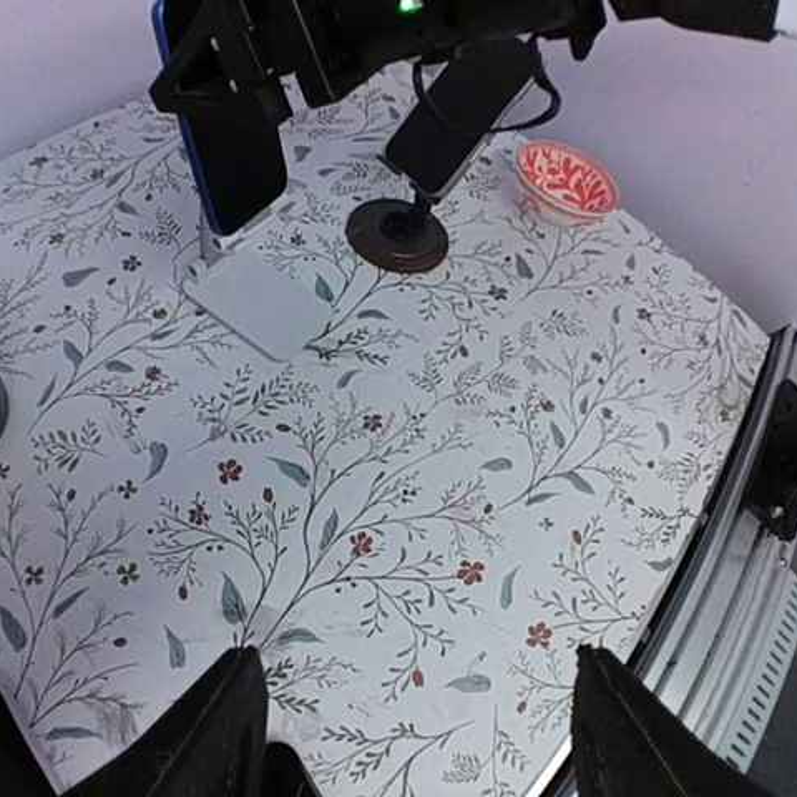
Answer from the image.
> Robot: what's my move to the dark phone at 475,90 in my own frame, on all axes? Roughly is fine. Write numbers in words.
Forty-four millimetres to the right / one hundred twenty-seven millimetres up / three hundred ninety-seven millimetres forward
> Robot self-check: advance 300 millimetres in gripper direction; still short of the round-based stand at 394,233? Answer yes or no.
Yes
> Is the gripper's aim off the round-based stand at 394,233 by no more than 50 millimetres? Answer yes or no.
Yes
